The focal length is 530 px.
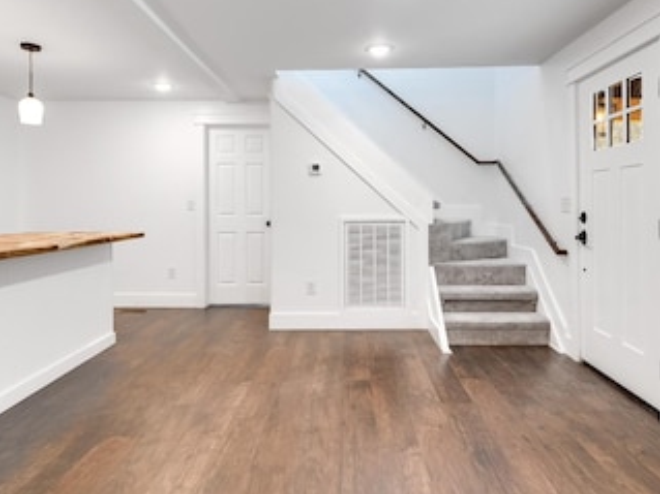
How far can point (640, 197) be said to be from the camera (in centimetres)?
298

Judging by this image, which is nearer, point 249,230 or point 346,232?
point 346,232

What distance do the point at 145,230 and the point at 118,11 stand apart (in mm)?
3214

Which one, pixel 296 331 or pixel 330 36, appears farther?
pixel 296 331

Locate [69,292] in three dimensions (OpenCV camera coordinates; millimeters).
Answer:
(-1786, 298, 3759)

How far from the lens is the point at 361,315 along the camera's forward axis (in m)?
4.80

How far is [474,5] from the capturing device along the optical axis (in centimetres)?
296

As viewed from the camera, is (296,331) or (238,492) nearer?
(238,492)

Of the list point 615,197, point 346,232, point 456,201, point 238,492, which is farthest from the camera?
point 456,201

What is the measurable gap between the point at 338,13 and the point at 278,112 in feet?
5.58

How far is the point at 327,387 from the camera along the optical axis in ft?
11.0

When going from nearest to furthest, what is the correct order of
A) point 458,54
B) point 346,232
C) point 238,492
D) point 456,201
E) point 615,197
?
point 238,492 < point 615,197 < point 458,54 < point 346,232 < point 456,201

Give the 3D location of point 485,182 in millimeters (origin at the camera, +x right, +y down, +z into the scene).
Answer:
(1666, -701, 5603)

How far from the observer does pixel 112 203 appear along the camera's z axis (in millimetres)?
5912

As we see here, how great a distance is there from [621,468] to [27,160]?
6100mm

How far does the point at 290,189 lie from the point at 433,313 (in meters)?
1.64

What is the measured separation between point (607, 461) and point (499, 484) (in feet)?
1.83

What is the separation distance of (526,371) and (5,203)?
5.35 metres

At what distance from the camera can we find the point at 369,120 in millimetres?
5753

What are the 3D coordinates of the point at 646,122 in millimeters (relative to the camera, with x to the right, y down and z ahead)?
(1755, -693, 2853)

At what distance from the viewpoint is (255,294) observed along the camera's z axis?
600cm

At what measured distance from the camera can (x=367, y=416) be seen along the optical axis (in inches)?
114

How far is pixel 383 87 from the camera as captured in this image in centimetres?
568
